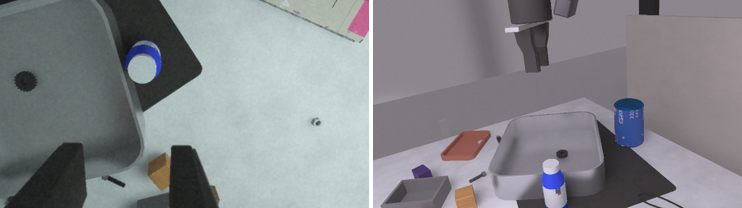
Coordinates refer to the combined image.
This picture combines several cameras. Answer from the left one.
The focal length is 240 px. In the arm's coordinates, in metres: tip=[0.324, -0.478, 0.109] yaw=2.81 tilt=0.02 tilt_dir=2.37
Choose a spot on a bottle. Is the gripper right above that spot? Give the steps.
Bottle: pixel (143, 62)
Going straight down, the gripper lands at: (145, 67)
Error right in the image ≈ -0.002 m
Error up in the image ≈ 0.007 m
Image right, in the arm's axes = (cos(yaw), sin(yaw)) = (cos(2.81), sin(2.81)) = (-0.946, 0.326)
Image up, in the arm's axes = (-sin(yaw), cos(yaw)) = (-0.326, -0.946)
Move = error right * image right + error up * image up = -0.002 * (-0.946, 0.326) + 0.007 * (-0.326, -0.946) = (0.000, -0.007) m
Goal = tip + move = (0.324, -0.478) + (0.000, -0.007) = (0.324, -0.485) m
Length of the move = sqrt(0.000^2 + (-0.007)^2) = 0.007 m
Lined up (within 0.02 m)? 0.007 < 0.02, so yes
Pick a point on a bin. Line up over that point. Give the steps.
Bin: pixel (6, 119)
Going straight down, the gripper lands at: (145, 67)
Error right in the image ≈ -0.219 m
Error up in the image ≈ -0.107 m
Image right, in the arm's axes = (cos(yaw), sin(yaw)) = (cos(2.81), sin(2.81)) = (-0.946, 0.326)
Image up, in the arm's axes = (-sin(yaw), cos(yaw)) = (-0.326, -0.946)
Move = error right * image right + error up * image up = -0.219 * (-0.946, 0.326) + (-0.107) * (-0.326, -0.946) = (0.242, 0.030) m
Goal = tip + move = (0.324, -0.478) + (0.242, 0.030) = (0.566, -0.448) m
Length of the move = sqrt(0.242^2 + 0.030^2) = 0.244 m
Lined up already (within 0.02 m)? 0.244 >= 0.02, so no
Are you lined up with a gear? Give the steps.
Gear: pixel (28, 78)
Going straight down, the gripper lands at: (145, 67)
Error right in the image ≈ -0.171 m
Error up in the image ≈ -0.038 m
Image right, in the arm's axes = (cos(yaw), sin(yaw)) = (cos(2.81), sin(2.81)) = (-0.946, 0.326)
Image up, in the arm's axes = (-sin(yaw), cos(yaw)) = (-0.326, -0.946)
Move = error right * image right + error up * image up = -0.171 * (-0.946, 0.326) + (-0.038) * (-0.326, -0.946) = (0.174, -0.020) m
Goal = tip + move = (0.324, -0.478) + (0.174, -0.020) = (0.498, -0.498) m
Length of the move = sqrt(0.174^2 + (-0.020)^2) = 0.175 m
Lined up (within 0.02 m)? 0.175 >= 0.02, so no
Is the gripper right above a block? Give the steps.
Block: pixel (160, 171)
Going straight down, the gripper lands at: (145, 67)
Error right in the image ≈ 0.022 m
Error up in the image ≈ -0.175 m
Image right, in the arm's axes = (cos(yaw), sin(yaw)) = (cos(2.81), sin(2.81)) = (-0.946, 0.326)
Image up, in the arm's axes = (-sin(yaw), cos(yaw)) = (-0.326, -0.946)
Move = error right * image right + error up * image up = 0.022 * (-0.946, 0.326) + (-0.175) * (-0.326, -0.946) = (0.036, 0.173) m
Goal = tip + move = (0.324, -0.478) + (0.036, 0.173) = (0.360, -0.305) m
Length of the move = sqrt(0.036^2 + 0.173^2) = 0.177 m
Lined up (within 0.02 m)? 0.177 >= 0.02, so no
